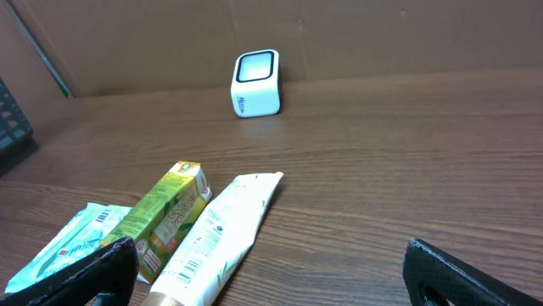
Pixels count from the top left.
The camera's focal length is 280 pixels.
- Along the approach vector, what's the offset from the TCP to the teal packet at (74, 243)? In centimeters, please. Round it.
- Around 17 centimeters to go.
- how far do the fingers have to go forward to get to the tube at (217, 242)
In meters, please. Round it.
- Close to 0.14 meters.
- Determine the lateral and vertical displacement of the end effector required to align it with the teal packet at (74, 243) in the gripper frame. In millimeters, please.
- It's 229 millimeters to the left and 158 millimeters down.
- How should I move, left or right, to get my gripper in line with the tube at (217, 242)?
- Easy: left.
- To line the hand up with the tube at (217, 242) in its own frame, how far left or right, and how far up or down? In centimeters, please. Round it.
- The alignment correction needed for the tube at (217, 242) in the gripper's frame is 5 centimeters to the left and 12 centimeters down.
